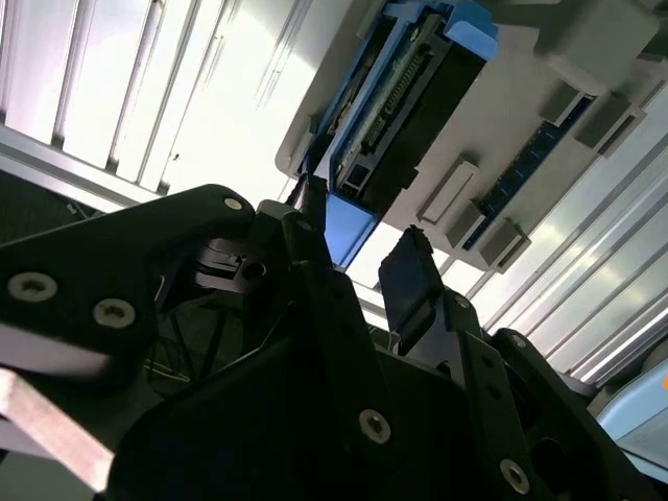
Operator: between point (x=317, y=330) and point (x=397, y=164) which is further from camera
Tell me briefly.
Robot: Point (x=397, y=164) is the more distant one.
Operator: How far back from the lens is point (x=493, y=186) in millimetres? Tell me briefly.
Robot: Somewhere near 316 millimeters.
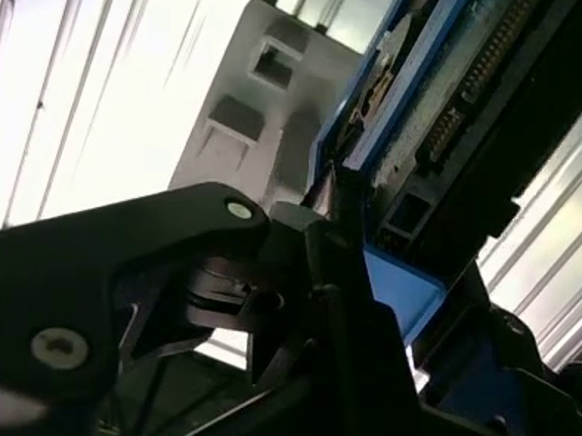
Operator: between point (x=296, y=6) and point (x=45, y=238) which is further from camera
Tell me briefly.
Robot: Point (x=296, y=6) is the more distant one.
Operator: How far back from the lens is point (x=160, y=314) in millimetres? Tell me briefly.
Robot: Somewhere near 103 millimeters.
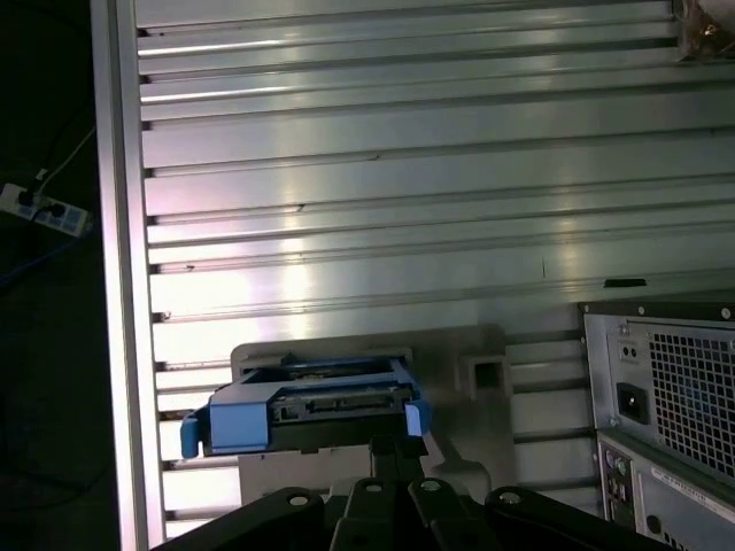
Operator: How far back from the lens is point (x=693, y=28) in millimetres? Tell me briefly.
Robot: Somewhere near 371 millimeters.
